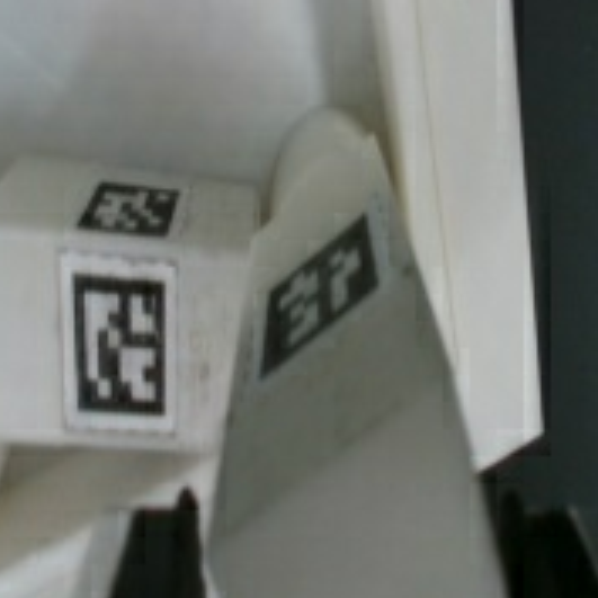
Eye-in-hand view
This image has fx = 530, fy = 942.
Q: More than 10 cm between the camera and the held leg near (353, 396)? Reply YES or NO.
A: NO
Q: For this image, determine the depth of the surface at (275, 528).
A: approx. 6.4 cm
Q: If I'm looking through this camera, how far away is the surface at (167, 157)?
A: approx. 14.8 cm
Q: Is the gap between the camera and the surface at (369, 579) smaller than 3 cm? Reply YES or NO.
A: NO
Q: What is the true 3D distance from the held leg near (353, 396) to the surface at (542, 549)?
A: approx. 3.2 cm
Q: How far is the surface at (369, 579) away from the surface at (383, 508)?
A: approx. 0.6 cm
